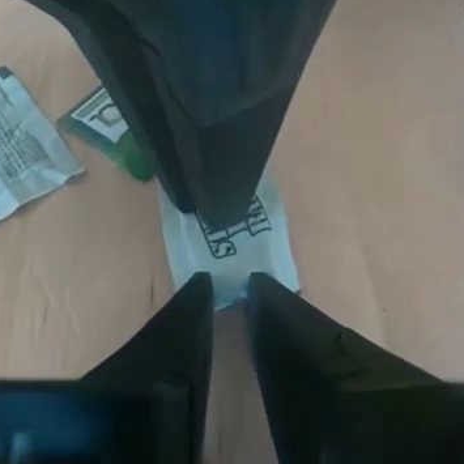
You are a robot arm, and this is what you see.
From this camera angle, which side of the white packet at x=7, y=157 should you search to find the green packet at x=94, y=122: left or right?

right

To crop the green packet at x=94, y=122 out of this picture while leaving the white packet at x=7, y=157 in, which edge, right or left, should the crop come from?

right

